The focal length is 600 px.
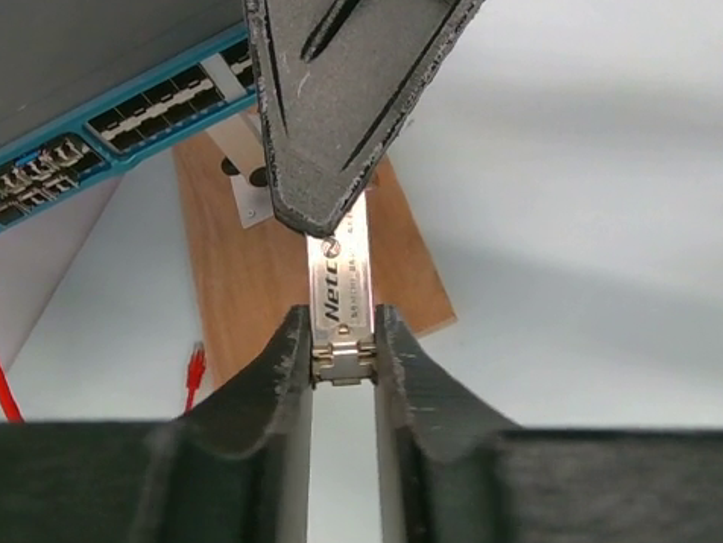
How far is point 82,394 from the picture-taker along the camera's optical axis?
1.890ft

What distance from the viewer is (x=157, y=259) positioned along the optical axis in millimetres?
615

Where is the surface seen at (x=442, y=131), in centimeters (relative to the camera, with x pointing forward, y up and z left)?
(56.6, 13.4, -7.8)

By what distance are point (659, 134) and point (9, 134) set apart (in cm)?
47.4

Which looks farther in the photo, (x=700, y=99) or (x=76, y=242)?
(x=76, y=242)

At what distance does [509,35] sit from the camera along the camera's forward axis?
0.588m

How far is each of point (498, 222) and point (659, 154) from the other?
142 mm

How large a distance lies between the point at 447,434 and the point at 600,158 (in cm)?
48.2

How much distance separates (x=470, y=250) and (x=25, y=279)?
1.506ft

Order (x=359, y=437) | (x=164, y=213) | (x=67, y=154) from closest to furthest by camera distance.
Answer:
(x=67, y=154) → (x=359, y=437) → (x=164, y=213)

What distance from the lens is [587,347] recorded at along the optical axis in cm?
44.6

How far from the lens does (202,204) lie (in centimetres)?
61.2

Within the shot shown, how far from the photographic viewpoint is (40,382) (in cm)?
60.0

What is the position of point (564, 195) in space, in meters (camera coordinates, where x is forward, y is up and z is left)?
(0.500, 0.064, -0.171)

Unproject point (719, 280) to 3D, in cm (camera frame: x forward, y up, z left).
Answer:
(43.6, -0.7, -26.2)

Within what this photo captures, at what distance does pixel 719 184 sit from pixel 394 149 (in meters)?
0.278

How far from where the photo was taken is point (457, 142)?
55.5 centimetres

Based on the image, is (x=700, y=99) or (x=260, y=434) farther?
(x=700, y=99)

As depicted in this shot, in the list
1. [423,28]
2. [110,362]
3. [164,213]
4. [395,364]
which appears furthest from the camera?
[164,213]

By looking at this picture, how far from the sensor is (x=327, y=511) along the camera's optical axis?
45.7 cm

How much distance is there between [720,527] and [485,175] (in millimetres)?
518

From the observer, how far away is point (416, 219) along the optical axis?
0.536m

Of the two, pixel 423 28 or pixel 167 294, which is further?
pixel 167 294
